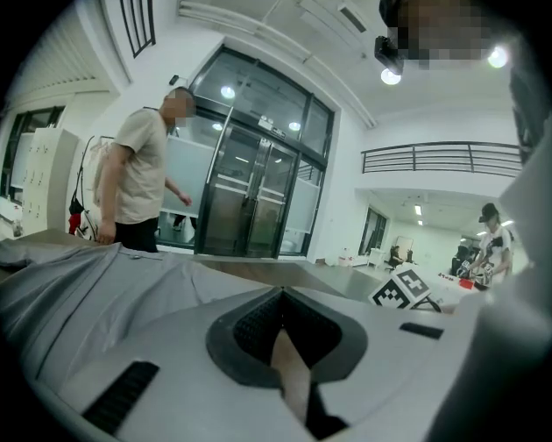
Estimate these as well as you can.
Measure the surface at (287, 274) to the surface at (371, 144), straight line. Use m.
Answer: 4.53 m
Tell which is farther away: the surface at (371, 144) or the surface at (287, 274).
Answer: the surface at (371, 144)
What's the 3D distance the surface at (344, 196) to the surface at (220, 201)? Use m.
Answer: 3.08 m
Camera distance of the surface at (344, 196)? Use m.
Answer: 3.34 m
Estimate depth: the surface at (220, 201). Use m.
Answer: 2.23 m
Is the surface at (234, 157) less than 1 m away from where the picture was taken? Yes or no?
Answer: no
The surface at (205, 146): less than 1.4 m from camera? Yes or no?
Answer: no
